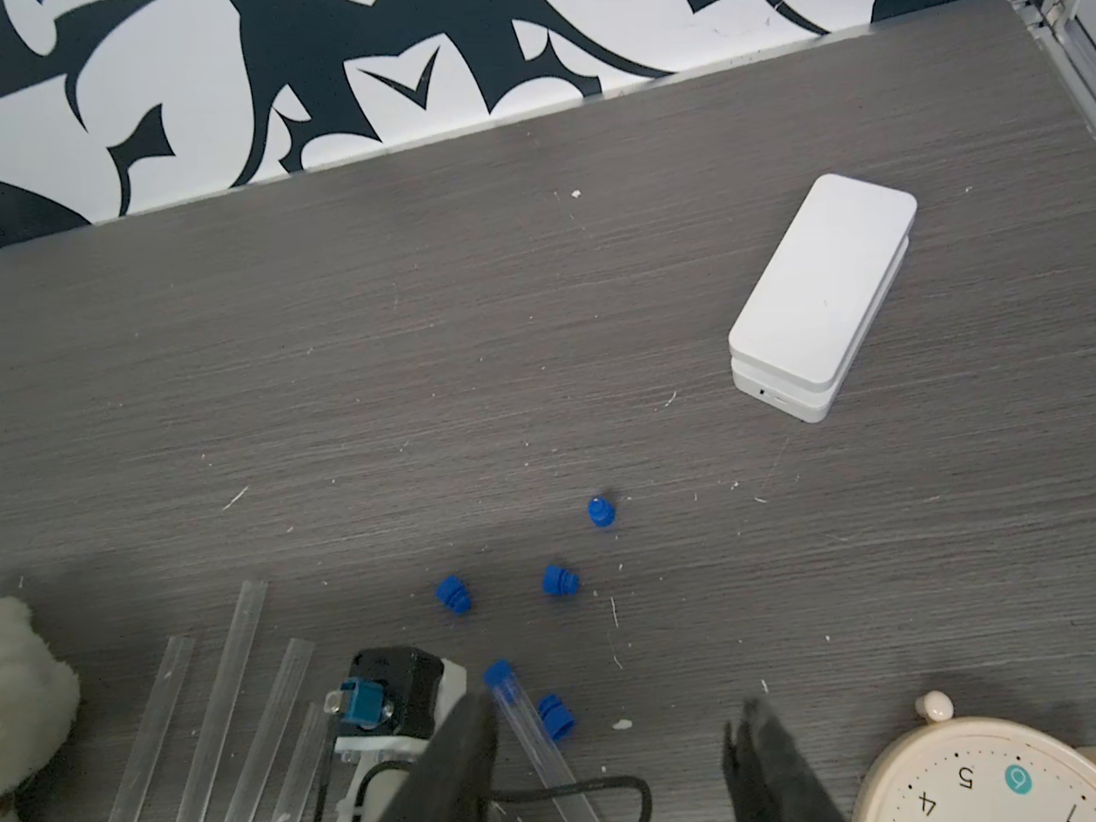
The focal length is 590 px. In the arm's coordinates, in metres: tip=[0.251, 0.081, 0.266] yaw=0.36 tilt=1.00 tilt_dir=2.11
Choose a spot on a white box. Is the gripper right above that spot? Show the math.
White box: at (813, 303)
Where the gripper would land: (757, 737)
Gap right in the picture ≈ 0.058 m
Gap up in the picture ≈ 0.216 m
Picture right, in the arm's axes = (cos(yaw), sin(yaw)) = (cos(0.36), sin(0.36)) = (0.936, 0.352)
Picture up, in the arm's axes = (-sin(yaw), cos(yaw)) = (-0.352, 0.936)
Move = gap right · picture right + gap up · picture up = 0.058 · (0.936, 0.352) + 0.216 · (-0.352, 0.936) = (-0.022, 0.223) m
Goal = tip + move = (0.251, 0.081) + (-0.022, 0.223) = (0.229, 0.304) m
Distance to move = √((-0.022)² + 0.223²) = 0.224 m
Lined up (within 0.02 m)? 0.224 ≥ 0.02, so no
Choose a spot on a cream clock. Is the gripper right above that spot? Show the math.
Cream clock: at (993, 818)
Where the gripper would land: (757, 737)
Gap right in the picture ≈ 0.101 m
Gap up in the picture ≈ -0.028 m
Picture right, in the arm's axes = (cos(yaw), sin(yaw)) = (cos(0.36), sin(0.36)) = (0.936, 0.352)
Picture up, in the arm's axes = (-sin(yaw), cos(yaw)) = (-0.352, 0.936)
Move = gap right · picture right + gap up · picture up = 0.101 · (0.936, 0.352) + (-0.028) · (-0.352, 0.936) = (0.104, 0.009) m
Goal = tip + move = (0.251, 0.081) + (0.104, 0.009) = (0.355, 0.090) m
Distance to move = √(0.104² + 0.009²) = 0.104 m
Lined up (within 0.02 m)? 0.104 ≥ 0.02, so no
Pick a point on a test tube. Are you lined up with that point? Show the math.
Test tube: at (512, 698)
Where the gripper would land: (757, 737)
Gap right in the picture ≈ -0.142 m
Gap up in the picture ≈ 0.017 m
Picture right, in the arm's axes = (cos(yaw), sin(yaw)) = (cos(0.36), sin(0.36)) = (0.936, 0.352)
Picture up, in the arm's axes = (-sin(yaw), cos(yaw)) = (-0.352, 0.936)
Move = gap right · picture right + gap up · picture up = -0.142 · (0.936, 0.352) + 0.017 · (-0.352, 0.936) = (-0.139, -0.034) m
Goal = tip + move = (0.251, 0.081) + (-0.139, -0.034) = (0.112, 0.047) m
Distance to move = √((-0.139)² + (-0.034)²) = 0.143 m
Lined up (within 0.02 m)? 0.143 ≥ 0.02, so no
